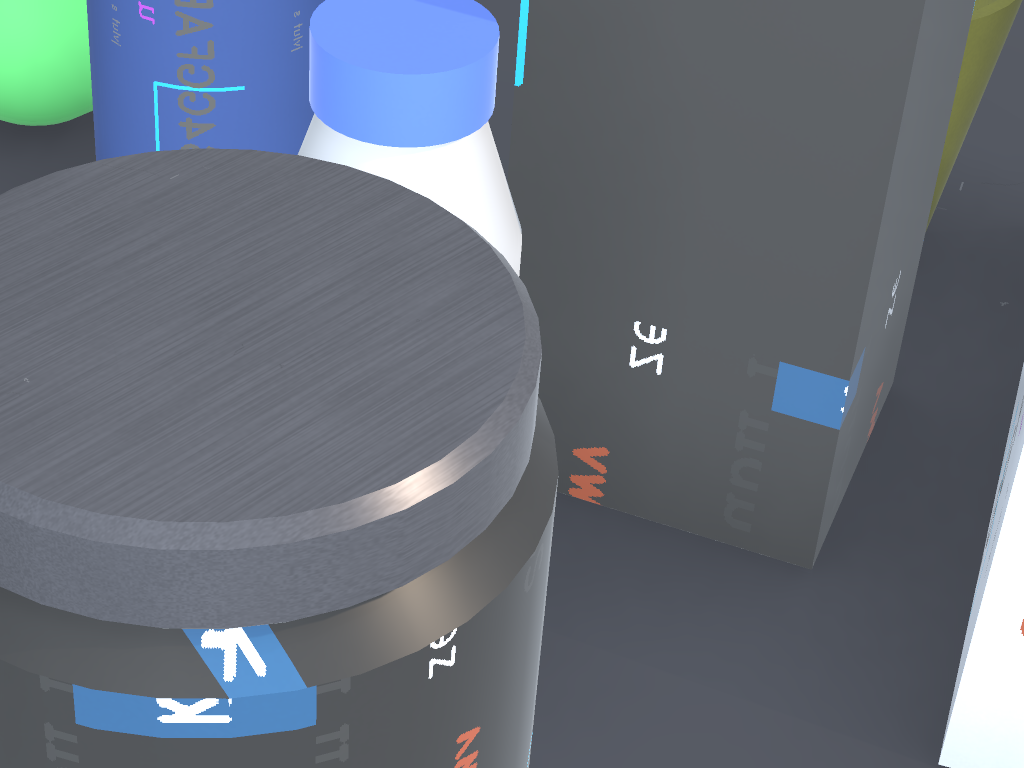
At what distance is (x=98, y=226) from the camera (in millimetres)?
263

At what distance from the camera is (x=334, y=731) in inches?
9.36

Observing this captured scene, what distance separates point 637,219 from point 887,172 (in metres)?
0.049

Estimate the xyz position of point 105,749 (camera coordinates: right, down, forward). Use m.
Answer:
(-0.044, 0.039, 0.235)

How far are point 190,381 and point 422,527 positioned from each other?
0.102ft

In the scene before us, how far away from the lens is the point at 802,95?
37.8 centimetres

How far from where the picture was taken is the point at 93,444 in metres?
0.230

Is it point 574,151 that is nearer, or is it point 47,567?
point 47,567

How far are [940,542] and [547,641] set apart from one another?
0.088m

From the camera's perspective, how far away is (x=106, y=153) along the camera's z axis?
0.478 m

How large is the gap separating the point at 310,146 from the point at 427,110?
2.5cm

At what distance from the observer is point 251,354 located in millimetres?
244

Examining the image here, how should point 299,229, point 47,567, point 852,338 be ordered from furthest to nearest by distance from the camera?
point 852,338
point 299,229
point 47,567

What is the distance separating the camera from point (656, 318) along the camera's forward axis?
0.417 metres

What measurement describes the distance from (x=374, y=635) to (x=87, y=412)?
39mm

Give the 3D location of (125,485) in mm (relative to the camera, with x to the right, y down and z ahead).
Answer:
(-40, 10, 225)

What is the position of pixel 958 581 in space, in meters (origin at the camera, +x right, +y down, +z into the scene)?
(0.090, 0.040, 0.438)

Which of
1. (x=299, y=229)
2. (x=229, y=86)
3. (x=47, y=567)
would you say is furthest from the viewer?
(x=229, y=86)

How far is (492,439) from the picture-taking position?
23.7 cm

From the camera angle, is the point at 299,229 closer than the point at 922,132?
Yes

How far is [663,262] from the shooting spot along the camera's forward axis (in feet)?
1.341

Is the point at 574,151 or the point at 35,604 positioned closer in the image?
the point at 35,604
